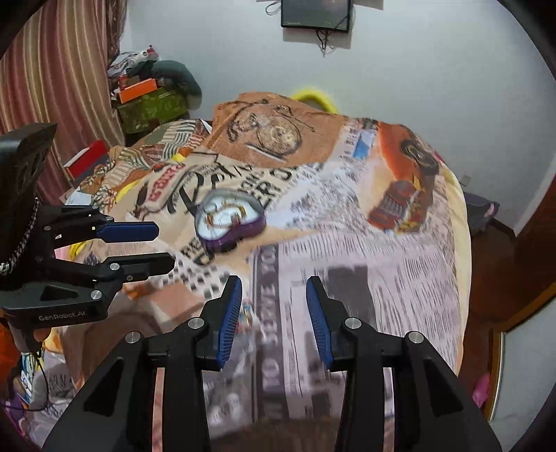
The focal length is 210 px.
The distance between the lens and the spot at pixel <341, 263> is 24.8 centimeters.
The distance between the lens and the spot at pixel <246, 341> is 18.0 centimeters.
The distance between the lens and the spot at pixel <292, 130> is 58.8 centimeters.
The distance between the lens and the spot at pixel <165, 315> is 19.1 centimeters.
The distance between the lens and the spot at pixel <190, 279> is 22.7 centimeters.
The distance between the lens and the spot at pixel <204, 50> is 111.7 centimeters.
